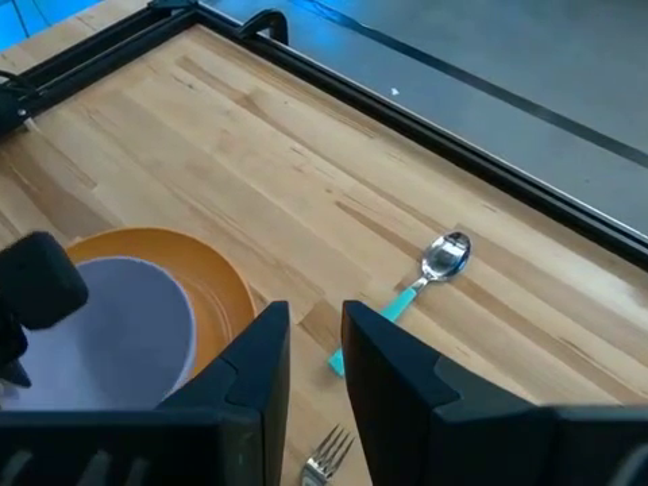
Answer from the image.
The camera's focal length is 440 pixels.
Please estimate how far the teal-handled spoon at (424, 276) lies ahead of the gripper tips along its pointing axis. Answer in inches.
Roughly 12.2 in ahead of the tips.

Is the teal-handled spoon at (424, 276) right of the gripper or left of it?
I'd say right.

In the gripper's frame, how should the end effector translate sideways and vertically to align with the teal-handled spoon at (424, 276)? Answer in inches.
Move the gripper 5.5 in right and 5.1 in down.

